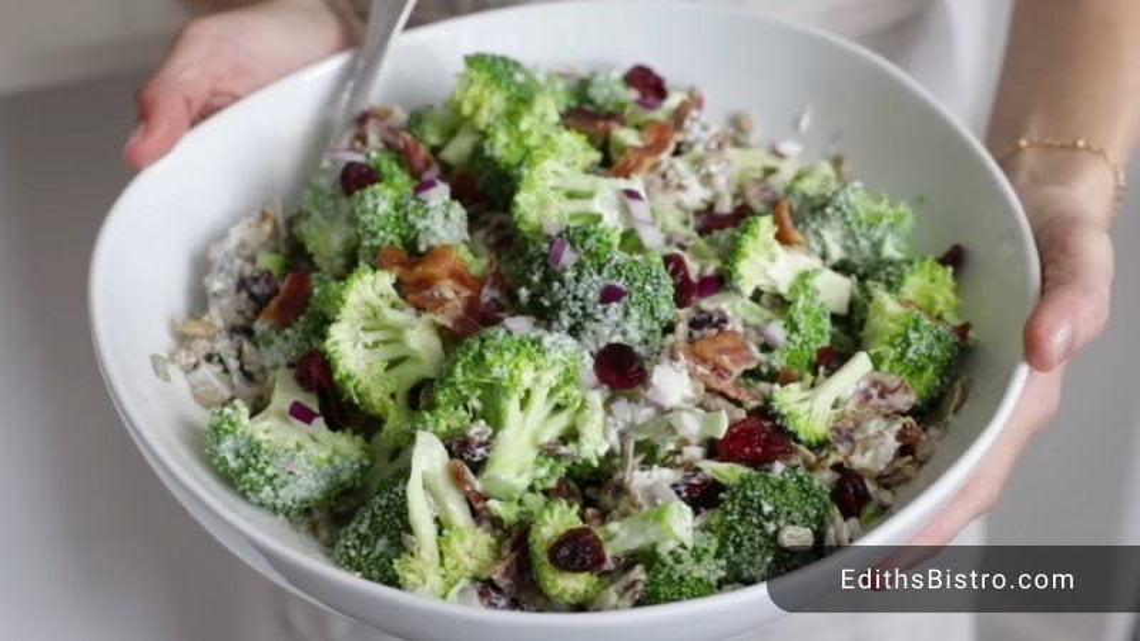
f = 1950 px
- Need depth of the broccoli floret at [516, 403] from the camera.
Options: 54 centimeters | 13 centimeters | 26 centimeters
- 54 centimeters
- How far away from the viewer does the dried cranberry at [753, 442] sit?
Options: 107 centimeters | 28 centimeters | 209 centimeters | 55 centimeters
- 55 centimeters
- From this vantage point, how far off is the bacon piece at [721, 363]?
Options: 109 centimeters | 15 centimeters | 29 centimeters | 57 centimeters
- 57 centimeters
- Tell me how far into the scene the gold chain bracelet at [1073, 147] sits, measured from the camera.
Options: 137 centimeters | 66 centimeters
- 66 centimeters
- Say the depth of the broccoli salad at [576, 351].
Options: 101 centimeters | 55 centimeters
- 55 centimeters
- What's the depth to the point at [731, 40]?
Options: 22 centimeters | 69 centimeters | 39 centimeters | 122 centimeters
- 69 centimeters
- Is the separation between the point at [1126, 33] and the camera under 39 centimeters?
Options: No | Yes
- No
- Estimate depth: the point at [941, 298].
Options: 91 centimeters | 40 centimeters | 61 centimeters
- 61 centimeters
